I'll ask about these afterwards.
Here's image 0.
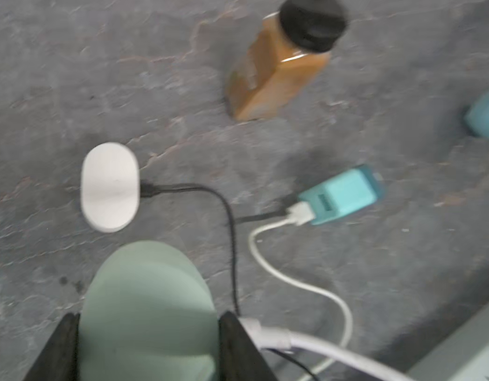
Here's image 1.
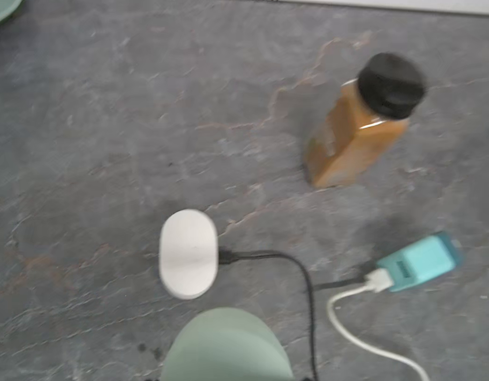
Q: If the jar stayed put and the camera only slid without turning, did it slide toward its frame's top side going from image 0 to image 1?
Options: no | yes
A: yes
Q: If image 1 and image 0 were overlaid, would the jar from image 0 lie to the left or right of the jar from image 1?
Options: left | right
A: left
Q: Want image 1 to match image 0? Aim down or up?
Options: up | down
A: down
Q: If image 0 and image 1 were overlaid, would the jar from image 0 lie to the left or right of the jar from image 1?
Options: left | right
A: left
